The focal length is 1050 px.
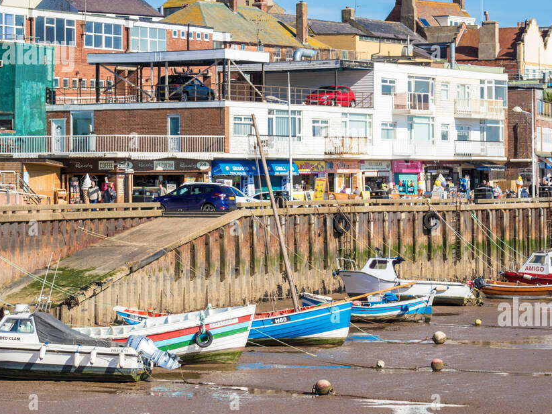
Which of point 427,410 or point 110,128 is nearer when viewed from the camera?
point 427,410

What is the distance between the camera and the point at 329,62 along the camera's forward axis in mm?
73119

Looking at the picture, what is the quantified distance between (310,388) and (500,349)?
924cm

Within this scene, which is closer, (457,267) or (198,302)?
(198,302)

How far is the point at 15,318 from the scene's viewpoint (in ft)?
88.3

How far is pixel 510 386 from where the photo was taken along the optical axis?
27021 mm

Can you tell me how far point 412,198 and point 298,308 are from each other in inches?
784

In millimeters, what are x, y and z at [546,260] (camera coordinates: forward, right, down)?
(48904, 12659, 2525)

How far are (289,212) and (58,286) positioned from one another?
40.7 feet

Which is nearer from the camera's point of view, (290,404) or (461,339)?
(290,404)

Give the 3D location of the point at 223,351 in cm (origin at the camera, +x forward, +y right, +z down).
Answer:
(2946, -146, 399)

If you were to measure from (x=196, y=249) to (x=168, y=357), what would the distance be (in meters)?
12.7

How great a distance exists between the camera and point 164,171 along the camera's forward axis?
198 feet

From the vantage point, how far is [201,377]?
92.6 feet

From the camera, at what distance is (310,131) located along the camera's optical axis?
68547mm

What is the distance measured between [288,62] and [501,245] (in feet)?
78.6

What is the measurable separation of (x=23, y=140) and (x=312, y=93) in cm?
1981

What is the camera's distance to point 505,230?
5609cm

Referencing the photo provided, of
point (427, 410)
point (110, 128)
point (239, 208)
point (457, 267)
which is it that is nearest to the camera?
point (427, 410)

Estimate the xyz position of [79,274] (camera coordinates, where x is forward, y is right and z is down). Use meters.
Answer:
(36.50, -6.69, 2.30)

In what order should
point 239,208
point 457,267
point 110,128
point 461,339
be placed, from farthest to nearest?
point 110,128 → point 457,267 → point 239,208 → point 461,339

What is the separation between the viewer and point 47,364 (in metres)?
26.5

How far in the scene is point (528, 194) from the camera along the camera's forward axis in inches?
2855
